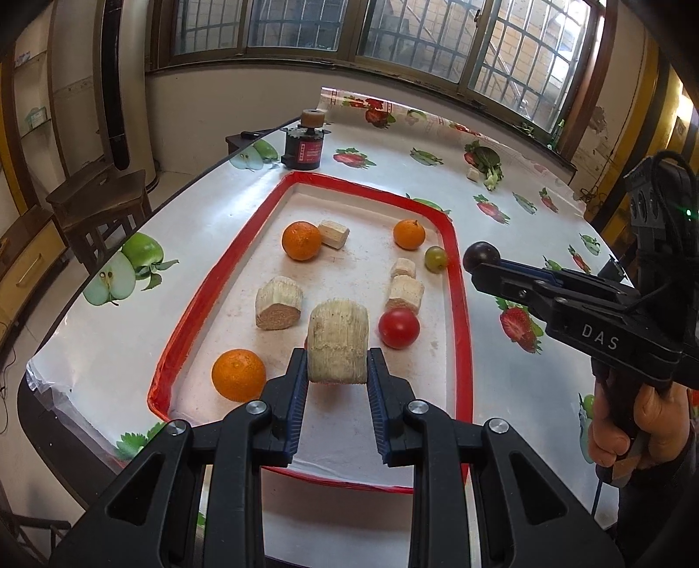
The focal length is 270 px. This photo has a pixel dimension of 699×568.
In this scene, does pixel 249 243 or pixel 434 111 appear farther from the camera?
pixel 434 111

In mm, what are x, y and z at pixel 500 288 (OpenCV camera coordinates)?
(102, 1, 145)

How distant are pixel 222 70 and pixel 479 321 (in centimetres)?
173.7

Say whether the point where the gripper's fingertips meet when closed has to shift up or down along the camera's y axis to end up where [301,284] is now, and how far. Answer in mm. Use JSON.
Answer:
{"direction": "up", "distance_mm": 37}

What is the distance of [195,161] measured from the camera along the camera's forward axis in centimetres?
158.2

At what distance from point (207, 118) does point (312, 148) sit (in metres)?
1.518

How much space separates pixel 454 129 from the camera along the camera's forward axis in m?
0.543

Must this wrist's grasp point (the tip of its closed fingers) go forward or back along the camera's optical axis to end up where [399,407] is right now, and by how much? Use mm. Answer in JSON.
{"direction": "back", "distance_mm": 50}

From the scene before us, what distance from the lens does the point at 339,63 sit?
3.406ft

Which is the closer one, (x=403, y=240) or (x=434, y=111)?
(x=403, y=240)

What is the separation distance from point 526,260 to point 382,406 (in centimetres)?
38.8

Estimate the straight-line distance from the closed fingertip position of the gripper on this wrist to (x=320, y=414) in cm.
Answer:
6.2

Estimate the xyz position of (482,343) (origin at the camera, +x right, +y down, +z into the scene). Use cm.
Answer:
(14.1, 5.4, 22.8)

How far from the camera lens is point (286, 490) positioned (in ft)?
0.419

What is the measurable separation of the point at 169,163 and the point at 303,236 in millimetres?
2059

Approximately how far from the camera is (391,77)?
100.0 centimetres

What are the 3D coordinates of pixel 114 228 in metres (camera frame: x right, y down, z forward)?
(-1.256, -0.329, 1.119)

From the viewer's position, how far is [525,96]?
0.958 m

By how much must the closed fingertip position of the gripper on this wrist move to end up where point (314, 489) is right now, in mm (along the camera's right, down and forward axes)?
(-13, 90, 1)

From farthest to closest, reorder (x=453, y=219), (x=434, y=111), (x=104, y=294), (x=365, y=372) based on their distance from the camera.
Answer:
(x=434, y=111), (x=453, y=219), (x=104, y=294), (x=365, y=372)

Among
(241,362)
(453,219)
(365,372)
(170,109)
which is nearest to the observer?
(365,372)

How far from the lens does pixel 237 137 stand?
1109 mm

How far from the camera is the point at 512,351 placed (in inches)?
8.92

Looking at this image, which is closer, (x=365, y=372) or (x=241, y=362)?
(x=365, y=372)

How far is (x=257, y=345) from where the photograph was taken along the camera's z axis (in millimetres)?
190

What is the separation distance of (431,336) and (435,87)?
1.395 meters

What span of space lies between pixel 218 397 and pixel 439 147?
0.677 meters
